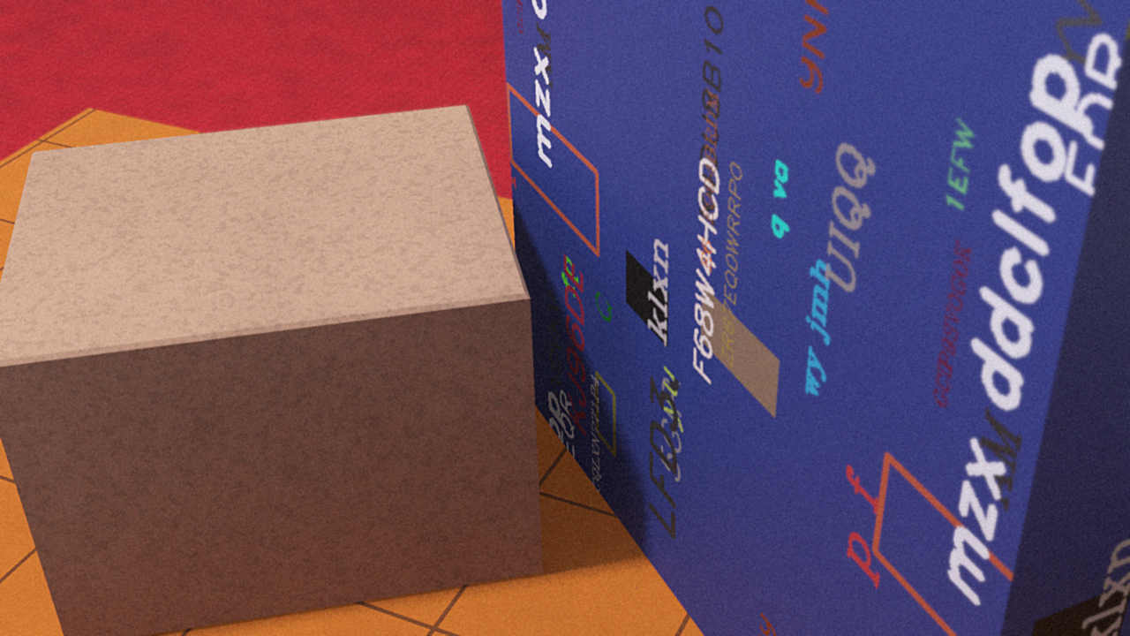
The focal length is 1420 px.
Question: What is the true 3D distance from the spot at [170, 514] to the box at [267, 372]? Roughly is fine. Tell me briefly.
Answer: Around 0.04 m.

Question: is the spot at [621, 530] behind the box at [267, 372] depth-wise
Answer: Yes.

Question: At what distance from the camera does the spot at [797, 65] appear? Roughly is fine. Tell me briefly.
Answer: The camera is 0.19 m from the spot at [797, 65].

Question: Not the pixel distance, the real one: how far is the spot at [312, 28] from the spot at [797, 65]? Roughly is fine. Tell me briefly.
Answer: Roughly 2.41 m in a straight line.

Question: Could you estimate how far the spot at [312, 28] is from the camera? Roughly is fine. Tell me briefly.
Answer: The depth is 2.51 m.

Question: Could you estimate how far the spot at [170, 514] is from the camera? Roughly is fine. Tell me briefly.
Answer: The camera is 0.26 m from the spot at [170, 514].

